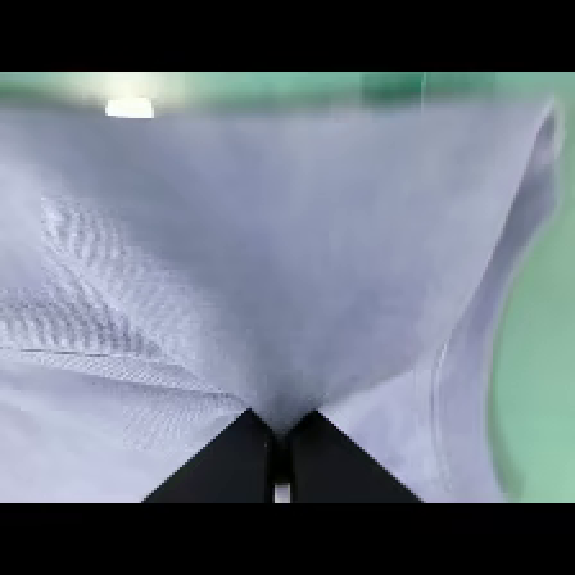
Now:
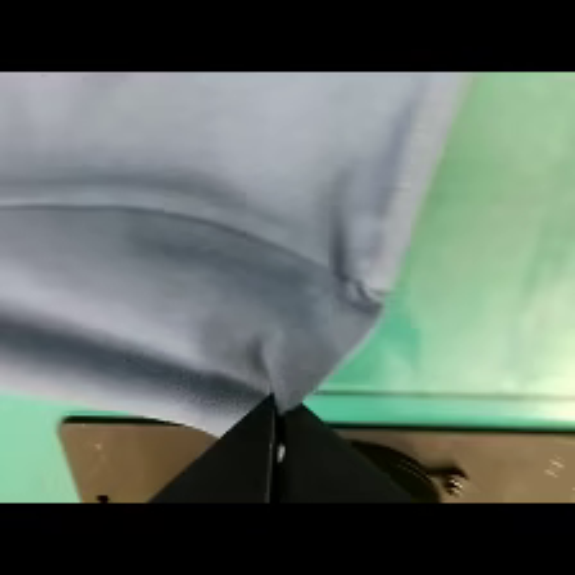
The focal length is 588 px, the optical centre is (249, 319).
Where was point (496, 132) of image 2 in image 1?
out of view
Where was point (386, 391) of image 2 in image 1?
out of view
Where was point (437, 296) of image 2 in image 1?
out of view
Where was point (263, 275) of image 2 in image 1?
out of view
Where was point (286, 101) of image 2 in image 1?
out of view
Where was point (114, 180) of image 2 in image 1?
out of view
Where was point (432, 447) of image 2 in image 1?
out of view
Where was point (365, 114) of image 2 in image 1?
out of view
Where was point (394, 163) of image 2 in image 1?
out of view
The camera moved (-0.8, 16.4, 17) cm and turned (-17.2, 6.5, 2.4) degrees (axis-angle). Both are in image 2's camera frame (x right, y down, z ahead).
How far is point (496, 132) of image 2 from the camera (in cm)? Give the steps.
In image 1: out of view, so can't triangulate
Estimated depth ≈ 19.5 cm
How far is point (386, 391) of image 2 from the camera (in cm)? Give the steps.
In image 1: out of view, so can't triangulate
Estimated depth ≈ 26.0 cm
